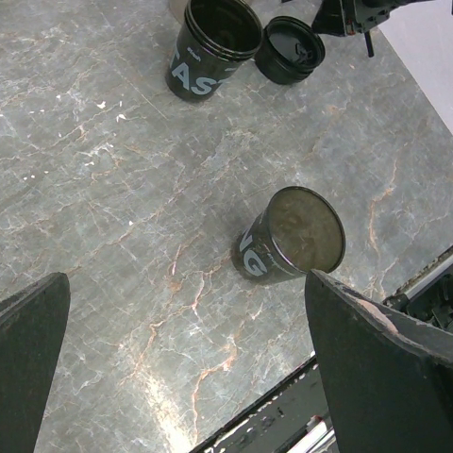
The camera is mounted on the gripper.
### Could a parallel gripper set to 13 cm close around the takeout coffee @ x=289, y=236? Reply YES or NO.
YES

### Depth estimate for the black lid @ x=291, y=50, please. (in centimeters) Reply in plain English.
The black lid @ x=291, y=50 sits 56.6 cm from the camera.

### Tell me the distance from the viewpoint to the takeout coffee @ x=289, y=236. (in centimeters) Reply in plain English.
Judging by eye, the takeout coffee @ x=289, y=236 is 36.5 cm from the camera.

